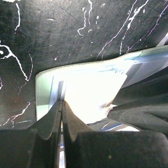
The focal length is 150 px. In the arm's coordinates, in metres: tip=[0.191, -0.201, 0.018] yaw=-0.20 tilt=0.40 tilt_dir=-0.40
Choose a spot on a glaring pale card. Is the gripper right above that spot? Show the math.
Glaring pale card: at (92, 94)
Where the gripper would land: (58, 98)
Gap right in the picture ≈ 0.034 m
Gap up in the picture ≈ -0.001 m
Picture right, in the arm's axes = (cos(yaw), sin(yaw)) = (cos(-0.20), sin(-0.20)) = (0.980, -0.199)
Picture up, in the arm's axes = (-sin(yaw), cos(yaw)) = (0.199, 0.980)
Move = gap right × picture right + gap up × picture up = 0.034 × (0.980, -0.199) + (-0.001) × (0.199, 0.980) = (0.033, -0.008) m
Target = tip + move = (0.191, -0.201) + (0.033, -0.008) = (0.224, -0.209) m
Distance to move = √(0.033² + (-0.008)²) = 0.034 m
Lined up (within 0.02 m)? 0.034 ≥ 0.02, so no
